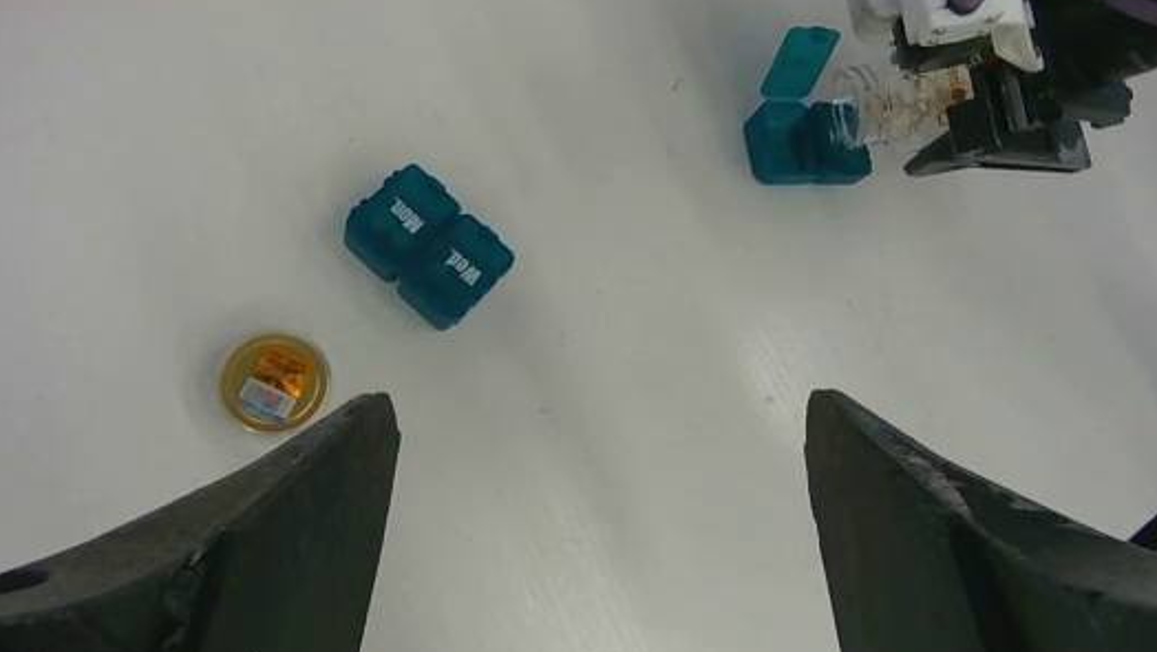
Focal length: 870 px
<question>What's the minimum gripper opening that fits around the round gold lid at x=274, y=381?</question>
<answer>around 3.5 cm</answer>
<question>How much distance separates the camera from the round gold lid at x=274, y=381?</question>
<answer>around 30.2 cm</answer>
